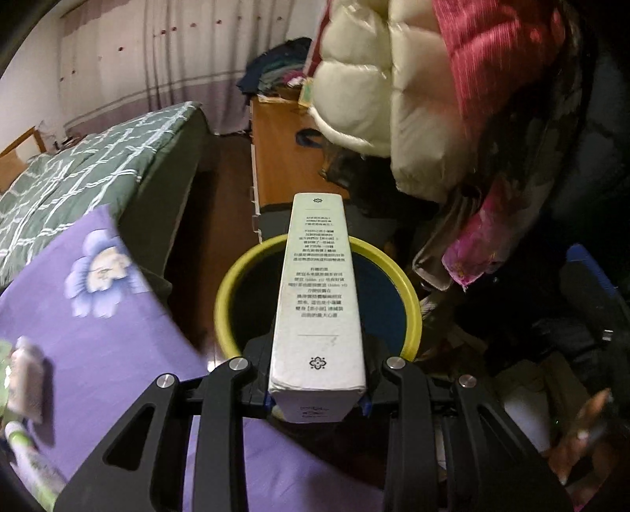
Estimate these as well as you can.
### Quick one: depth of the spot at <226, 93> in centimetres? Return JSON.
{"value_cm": 201}

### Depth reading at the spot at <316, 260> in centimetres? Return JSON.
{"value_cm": 10}

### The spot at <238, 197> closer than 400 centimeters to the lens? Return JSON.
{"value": true}

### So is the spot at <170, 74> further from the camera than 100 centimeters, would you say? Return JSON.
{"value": true}

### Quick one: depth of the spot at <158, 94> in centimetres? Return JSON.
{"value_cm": 176}

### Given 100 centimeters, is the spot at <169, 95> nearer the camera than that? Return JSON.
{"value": false}

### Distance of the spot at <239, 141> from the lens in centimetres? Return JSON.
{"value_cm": 230}

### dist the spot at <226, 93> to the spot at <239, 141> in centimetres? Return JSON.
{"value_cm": 60}

